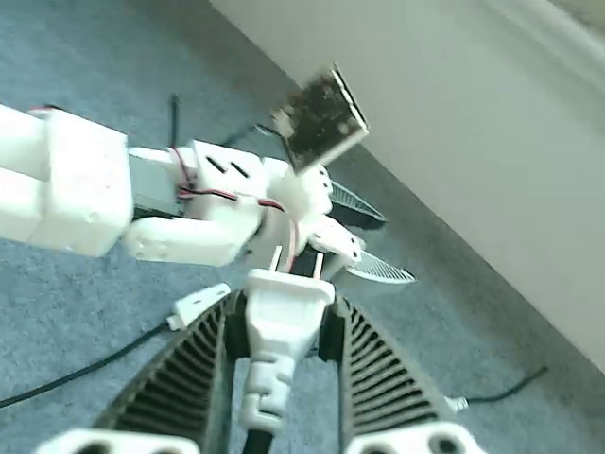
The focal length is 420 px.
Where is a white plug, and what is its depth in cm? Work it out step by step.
Pixel: (196, 303)
Endpoints: (168, 324), (219, 283)
Apparent size = √((219 - 168)² + (324 - 283)²) = 65 px
Actual size ≈ 5.3 cm
Depth = focal length · actual size / apparent size = 420 · 5.3 / 65 = 34.2 cm
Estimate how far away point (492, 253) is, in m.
0.548
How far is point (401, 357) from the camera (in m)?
0.097
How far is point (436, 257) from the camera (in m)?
0.503
